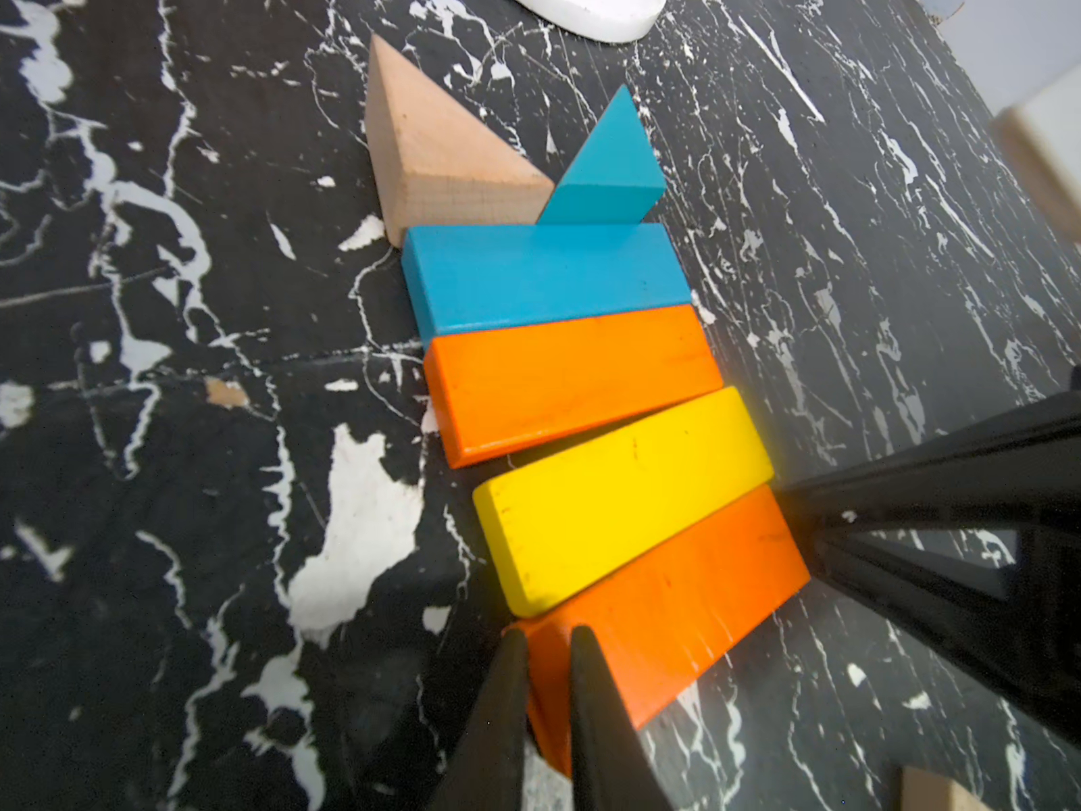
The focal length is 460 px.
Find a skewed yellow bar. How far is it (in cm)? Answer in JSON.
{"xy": [625, 492], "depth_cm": 11.3}
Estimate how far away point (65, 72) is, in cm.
10.8
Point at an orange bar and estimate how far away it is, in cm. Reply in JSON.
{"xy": [570, 382], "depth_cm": 12.1}
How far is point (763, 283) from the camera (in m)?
0.197
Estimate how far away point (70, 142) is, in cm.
10.4
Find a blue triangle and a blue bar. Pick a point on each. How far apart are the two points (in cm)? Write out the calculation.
Blue triangle: pixel (612, 168), depth: about 13.2 cm
Blue bar: pixel (548, 278), depth: about 12.9 cm
Difference across the image: about 3.6 cm
Depth difference = 13.2 - 12.9 = 0.3 cm
Total distance = sqrt(difference across the image^2 + depth difference^2) = sqrt(3.6^2 + 0.3^2) = 3.6 cm
